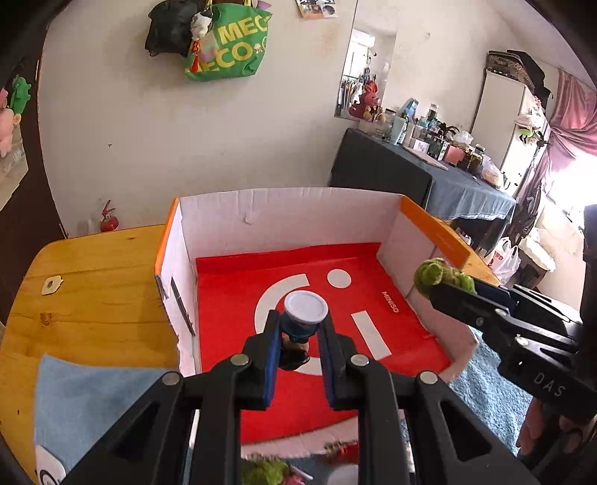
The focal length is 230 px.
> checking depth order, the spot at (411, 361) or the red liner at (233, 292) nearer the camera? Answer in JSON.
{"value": "spot at (411, 361)"}
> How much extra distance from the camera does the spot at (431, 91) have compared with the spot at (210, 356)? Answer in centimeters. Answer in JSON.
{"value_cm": 85.1}
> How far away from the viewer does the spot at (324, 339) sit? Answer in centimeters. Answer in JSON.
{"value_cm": 9.5}
